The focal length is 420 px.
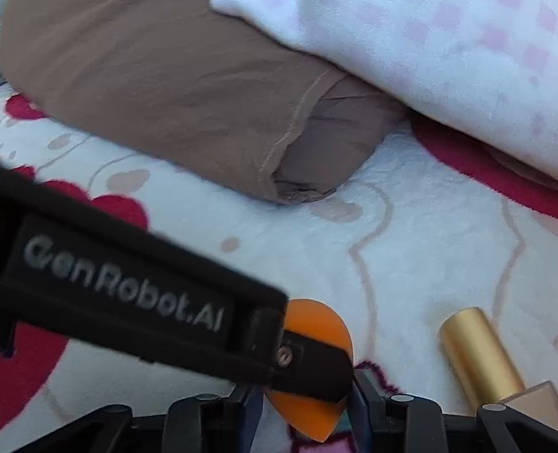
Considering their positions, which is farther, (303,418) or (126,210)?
(126,210)

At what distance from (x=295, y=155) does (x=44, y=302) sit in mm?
206

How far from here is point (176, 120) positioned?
0.935 ft

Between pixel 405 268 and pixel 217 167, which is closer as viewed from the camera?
pixel 405 268

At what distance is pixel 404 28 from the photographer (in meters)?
0.201

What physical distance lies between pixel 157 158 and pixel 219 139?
0.226 ft

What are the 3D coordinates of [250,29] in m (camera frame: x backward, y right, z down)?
(-0.261, -0.020, -0.134)

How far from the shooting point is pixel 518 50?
0.606ft

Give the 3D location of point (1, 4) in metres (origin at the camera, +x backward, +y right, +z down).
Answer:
(-0.518, -0.467, -0.395)

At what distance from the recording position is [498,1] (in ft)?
0.590

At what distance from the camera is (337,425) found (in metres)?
0.147

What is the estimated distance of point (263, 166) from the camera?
0.783 feet

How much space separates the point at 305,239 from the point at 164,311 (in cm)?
17.0

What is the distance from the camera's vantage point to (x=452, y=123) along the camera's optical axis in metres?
0.235

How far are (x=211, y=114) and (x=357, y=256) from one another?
136mm

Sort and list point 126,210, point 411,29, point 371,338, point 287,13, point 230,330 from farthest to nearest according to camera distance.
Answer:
point 126,210
point 287,13
point 411,29
point 371,338
point 230,330

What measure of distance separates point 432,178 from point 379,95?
0.064m

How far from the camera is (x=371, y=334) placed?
17.8cm

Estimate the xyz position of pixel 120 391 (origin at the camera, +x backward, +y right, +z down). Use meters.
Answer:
(-0.169, -0.073, 0.072)

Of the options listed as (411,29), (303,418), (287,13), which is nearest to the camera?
(303,418)

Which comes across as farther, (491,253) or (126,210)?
(126,210)

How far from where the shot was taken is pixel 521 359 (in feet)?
0.513
